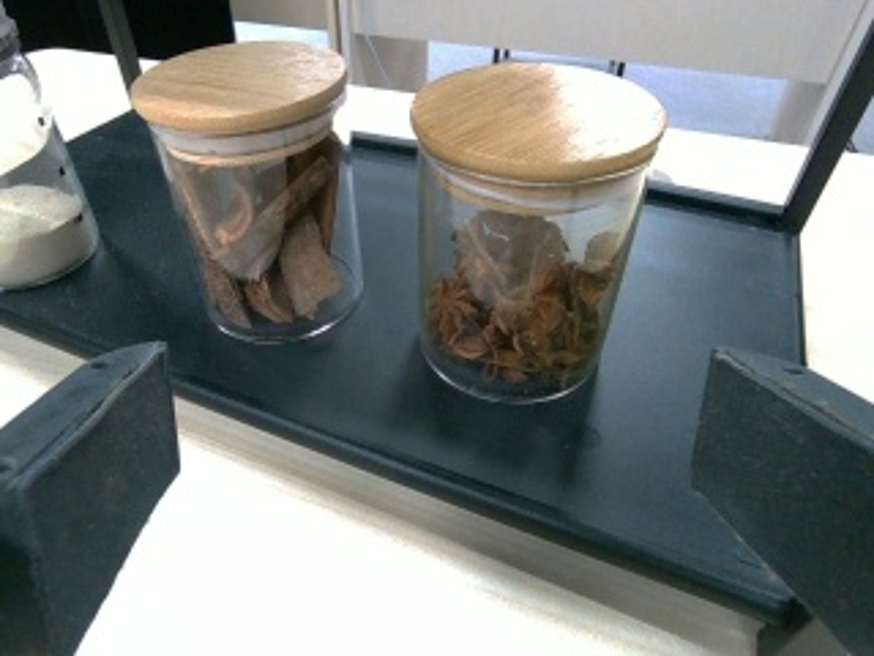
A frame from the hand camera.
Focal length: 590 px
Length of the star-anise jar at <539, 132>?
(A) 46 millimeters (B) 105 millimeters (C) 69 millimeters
B
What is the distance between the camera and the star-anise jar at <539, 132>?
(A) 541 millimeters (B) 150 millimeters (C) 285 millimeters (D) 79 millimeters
B
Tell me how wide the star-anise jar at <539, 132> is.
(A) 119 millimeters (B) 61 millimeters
B
